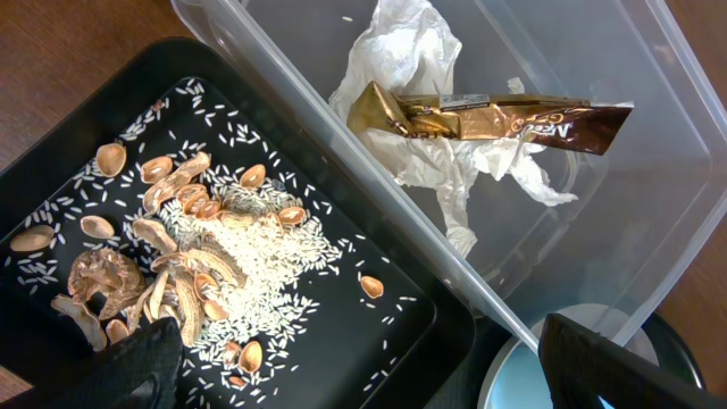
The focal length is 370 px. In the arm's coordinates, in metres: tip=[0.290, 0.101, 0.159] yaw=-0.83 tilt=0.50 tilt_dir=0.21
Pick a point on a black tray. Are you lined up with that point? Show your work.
Black tray: at (339, 353)
Where the gripper would land: (297, 246)
Error right in the image ≈ 0.031 m
Error up in the image ≈ -0.080 m
Image right, in the arm's axes = (cos(yaw), sin(yaw)) = (cos(-0.83), sin(-0.83)) = (0.675, -0.738)
Image up, in the arm's axes = (-sin(yaw), cos(yaw)) = (0.738, 0.675)
Move = error right × image right + error up × image up = 0.031 × (0.675, -0.738) + (-0.080) × (0.738, 0.675) = (-0.038, -0.077) m
New position = tip + move = (0.290, 0.101) + (-0.038, -0.077) = (0.252, 0.024) m
Length of the move = √((-0.038)² + (-0.077)²) = 0.086 m
Lined up (within 0.02 m)? 0.086 ≥ 0.02, so no
